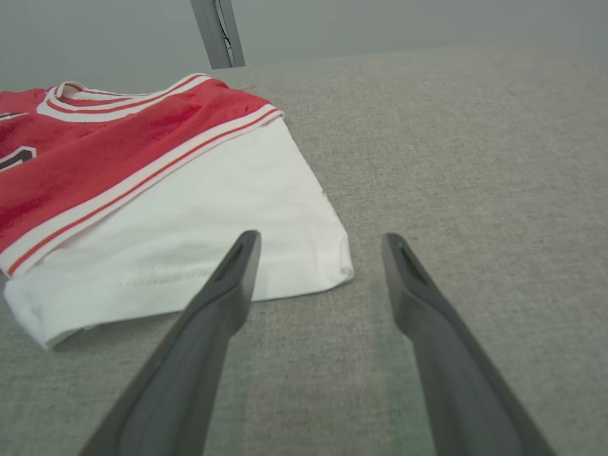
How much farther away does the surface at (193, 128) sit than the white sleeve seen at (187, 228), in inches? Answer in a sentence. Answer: Compared with the white sleeve seen at (187, 228), the surface at (193, 128) is farther from the lens by 2 in.
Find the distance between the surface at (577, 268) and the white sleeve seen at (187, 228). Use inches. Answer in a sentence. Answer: The surface at (577, 268) and the white sleeve seen at (187, 228) are 7 in apart.
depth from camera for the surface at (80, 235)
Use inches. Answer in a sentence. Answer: The surface at (80, 235) has a depth from the camera of 6 in.
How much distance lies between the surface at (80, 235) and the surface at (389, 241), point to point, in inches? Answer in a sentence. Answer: The Euclidean distance from the surface at (80, 235) to the surface at (389, 241) measures 5 in.
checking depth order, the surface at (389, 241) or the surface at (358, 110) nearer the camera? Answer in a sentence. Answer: Of the surface at (358, 110) and the surface at (389, 241), the one nearer the lens is the surface at (389, 241).
